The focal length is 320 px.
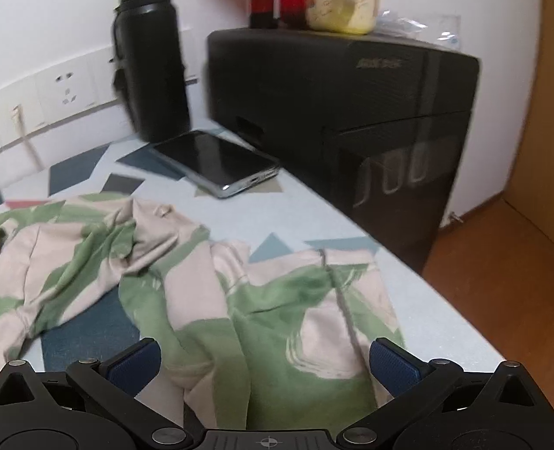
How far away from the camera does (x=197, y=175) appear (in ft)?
1.073

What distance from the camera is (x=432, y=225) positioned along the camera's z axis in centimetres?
56.1

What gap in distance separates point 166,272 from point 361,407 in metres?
0.135

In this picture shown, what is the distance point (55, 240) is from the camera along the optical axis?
0.830 feet

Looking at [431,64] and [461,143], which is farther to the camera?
[461,143]

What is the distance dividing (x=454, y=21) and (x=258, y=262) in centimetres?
52.9

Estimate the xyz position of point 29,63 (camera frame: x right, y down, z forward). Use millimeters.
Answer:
(-358, -256, 334)

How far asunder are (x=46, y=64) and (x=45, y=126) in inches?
3.96

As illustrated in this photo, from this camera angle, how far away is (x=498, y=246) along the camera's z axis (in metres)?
1.418

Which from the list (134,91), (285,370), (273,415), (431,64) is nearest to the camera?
(273,415)

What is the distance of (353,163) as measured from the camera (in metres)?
0.332

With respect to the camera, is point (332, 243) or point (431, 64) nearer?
point (332, 243)

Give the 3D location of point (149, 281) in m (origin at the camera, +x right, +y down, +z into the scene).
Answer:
(-0.085, 0.036, 0.203)

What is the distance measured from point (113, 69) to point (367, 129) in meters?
0.383

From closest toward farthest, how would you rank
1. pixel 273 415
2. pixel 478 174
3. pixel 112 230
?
pixel 273 415, pixel 112 230, pixel 478 174

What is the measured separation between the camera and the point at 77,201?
30.3cm

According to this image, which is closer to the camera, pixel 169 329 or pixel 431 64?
pixel 169 329

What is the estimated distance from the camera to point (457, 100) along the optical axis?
1.282 feet

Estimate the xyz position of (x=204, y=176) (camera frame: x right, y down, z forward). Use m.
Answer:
(-0.073, -0.050, 0.323)

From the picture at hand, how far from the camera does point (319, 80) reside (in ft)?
0.950

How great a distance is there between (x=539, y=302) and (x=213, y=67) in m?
1.579

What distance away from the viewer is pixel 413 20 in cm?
44.5

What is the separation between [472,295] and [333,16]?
1264mm
